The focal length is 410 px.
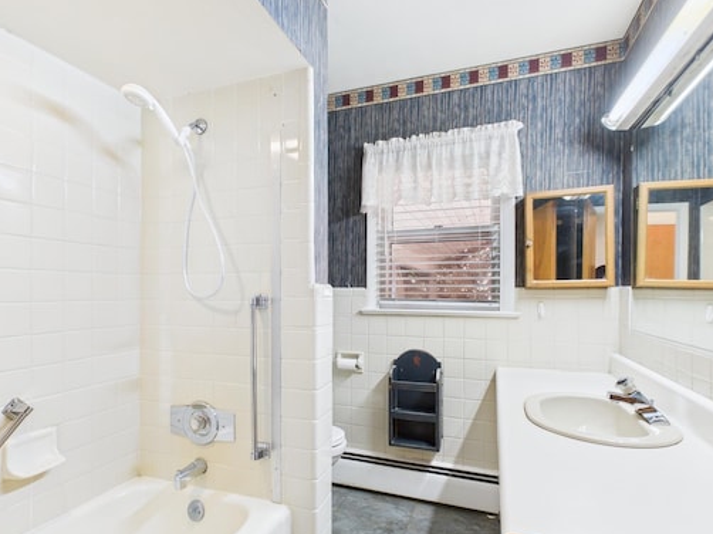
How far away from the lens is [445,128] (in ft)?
7.98

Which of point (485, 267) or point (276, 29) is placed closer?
point (276, 29)

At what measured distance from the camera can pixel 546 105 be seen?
7.39 ft

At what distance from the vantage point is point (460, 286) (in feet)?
7.96

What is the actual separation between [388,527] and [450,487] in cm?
44

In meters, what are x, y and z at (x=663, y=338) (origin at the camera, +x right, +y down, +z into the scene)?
(1.28, 0.30, 1.74)

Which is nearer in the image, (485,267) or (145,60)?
(145,60)

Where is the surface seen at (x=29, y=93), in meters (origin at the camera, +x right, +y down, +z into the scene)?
(-1.11, -0.59, 1.32)

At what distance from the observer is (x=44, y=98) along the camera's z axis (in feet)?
4.51

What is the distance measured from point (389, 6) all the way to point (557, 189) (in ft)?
4.12

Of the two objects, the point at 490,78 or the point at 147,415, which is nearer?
the point at 147,415

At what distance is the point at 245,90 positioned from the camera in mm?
1624

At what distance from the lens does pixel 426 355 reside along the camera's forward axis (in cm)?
237

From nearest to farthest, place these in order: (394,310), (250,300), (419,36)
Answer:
(250,300) < (419,36) < (394,310)

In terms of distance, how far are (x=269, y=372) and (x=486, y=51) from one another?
2004 mm

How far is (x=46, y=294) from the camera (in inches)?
53.5

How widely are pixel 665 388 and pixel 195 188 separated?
1.94 meters

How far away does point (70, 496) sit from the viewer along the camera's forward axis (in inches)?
56.6

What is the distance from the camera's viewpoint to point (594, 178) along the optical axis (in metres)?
2.17

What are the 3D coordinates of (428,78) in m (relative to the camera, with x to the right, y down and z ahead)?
(0.43, -1.14, 2.47)

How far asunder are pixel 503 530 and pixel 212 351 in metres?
1.23

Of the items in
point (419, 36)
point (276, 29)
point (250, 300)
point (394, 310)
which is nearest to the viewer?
point (276, 29)

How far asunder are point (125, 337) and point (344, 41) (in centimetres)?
179
